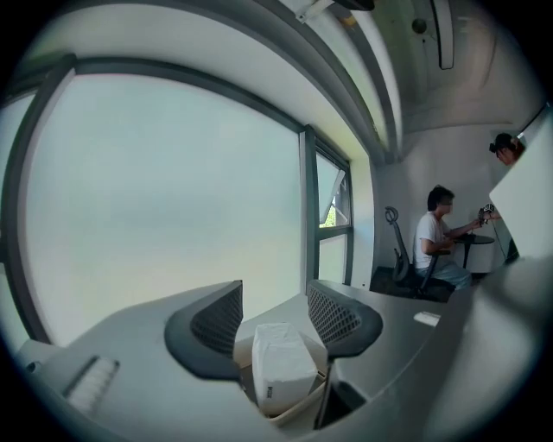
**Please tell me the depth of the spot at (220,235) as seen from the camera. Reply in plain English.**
It's about 57.3 cm away.

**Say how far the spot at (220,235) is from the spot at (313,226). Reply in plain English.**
About 61.8 cm.

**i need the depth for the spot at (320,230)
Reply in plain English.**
Looks like 100.8 cm.

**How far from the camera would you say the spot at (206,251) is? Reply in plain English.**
The spot at (206,251) sits about 52.7 cm away.

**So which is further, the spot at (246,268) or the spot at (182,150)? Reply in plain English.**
The more distant is the spot at (246,268).

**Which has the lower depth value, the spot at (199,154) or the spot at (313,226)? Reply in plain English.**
Pretty sure it's the spot at (199,154).

